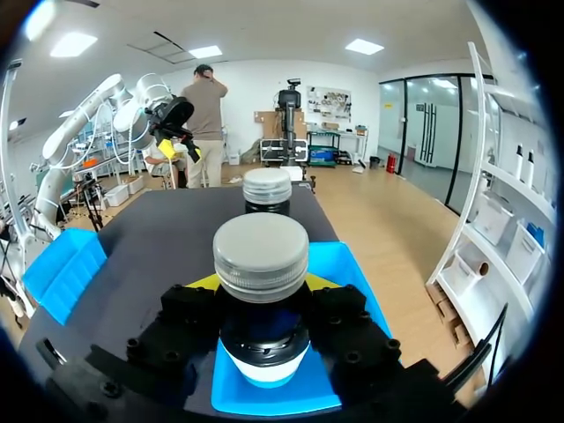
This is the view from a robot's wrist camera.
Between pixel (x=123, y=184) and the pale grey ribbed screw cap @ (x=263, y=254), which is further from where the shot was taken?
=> Pixel (x=123, y=184).
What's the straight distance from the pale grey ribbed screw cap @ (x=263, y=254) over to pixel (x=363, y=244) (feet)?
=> 5.7 feet.
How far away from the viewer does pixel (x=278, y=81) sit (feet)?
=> 11.5 feet.
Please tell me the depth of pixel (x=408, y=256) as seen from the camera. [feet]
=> 4.3 feet.
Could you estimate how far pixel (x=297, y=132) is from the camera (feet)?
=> 10.9 feet.
